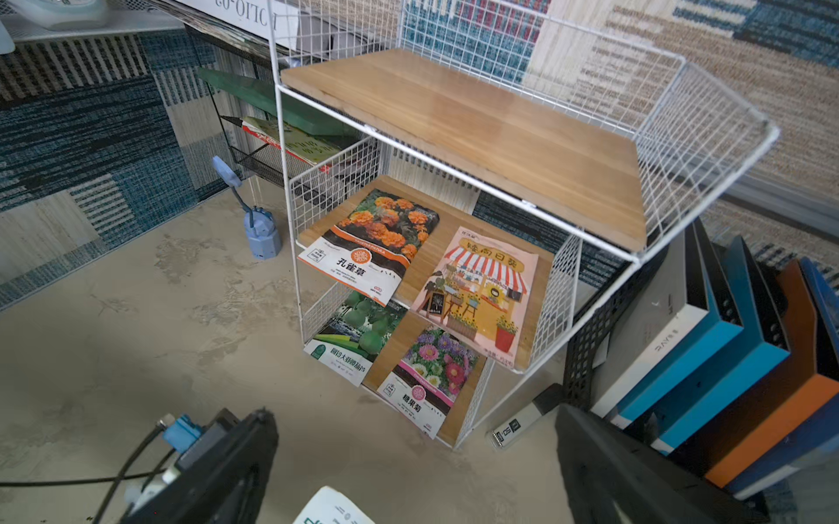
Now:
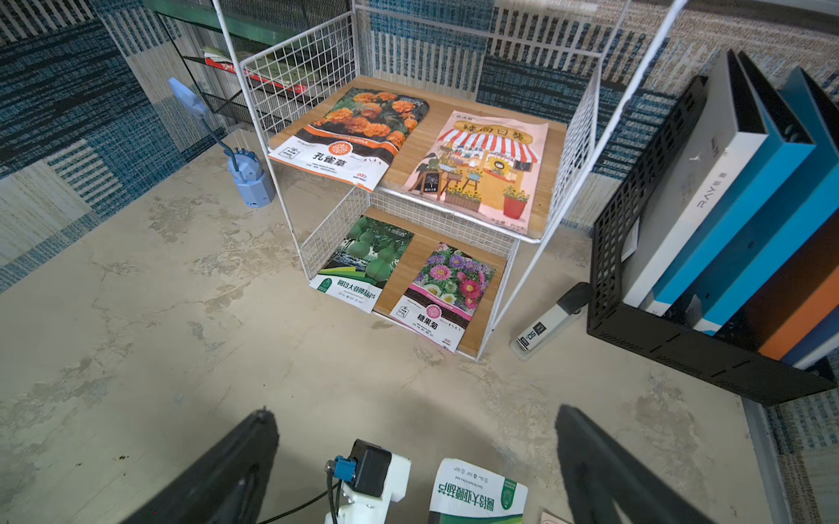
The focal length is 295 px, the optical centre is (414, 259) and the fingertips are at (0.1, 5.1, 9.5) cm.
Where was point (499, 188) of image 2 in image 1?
[493, 317]
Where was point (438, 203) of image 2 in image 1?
[440, 325]
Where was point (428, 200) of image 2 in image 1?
[432, 321]
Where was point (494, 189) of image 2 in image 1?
[489, 318]
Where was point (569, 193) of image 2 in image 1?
[552, 346]
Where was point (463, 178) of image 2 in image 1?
[464, 303]
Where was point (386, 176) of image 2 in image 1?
[398, 290]
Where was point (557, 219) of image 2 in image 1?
[540, 361]
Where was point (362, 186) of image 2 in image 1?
[377, 300]
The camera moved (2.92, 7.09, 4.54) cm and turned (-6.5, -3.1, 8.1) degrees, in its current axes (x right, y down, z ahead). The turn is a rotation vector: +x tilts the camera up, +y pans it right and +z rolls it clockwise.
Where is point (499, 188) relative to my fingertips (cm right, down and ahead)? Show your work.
In image 1: (493, 317)
Lens distortion: small, but non-square pixels can throw off triangulation
Depth by eye ≈ 27.5 cm
Right of the camera ≈ 7.9 cm
Down from the camera ≈ -6.2 cm
Offset = (right, down, depth) - fingertips = (7.9, -6.2, 27.5) - (0.1, 5.1, 9.5) = (7.8, -11.3, 18.0) cm
Between the fingers? no
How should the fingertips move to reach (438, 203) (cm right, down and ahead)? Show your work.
In image 1: (440, 325)
Lens distortion: small, but non-square pixels can throw off triangulation
Depth by eye ≈ 26.7 cm
Right of the camera ≈ 2.1 cm
Down from the camera ≈ -4.8 cm
Offset = (right, down, depth) - fingertips = (2.1, -4.8, 26.7) - (0.1, 5.1, 9.5) = (2.0, -9.9, 17.2) cm
Between the fingers? no
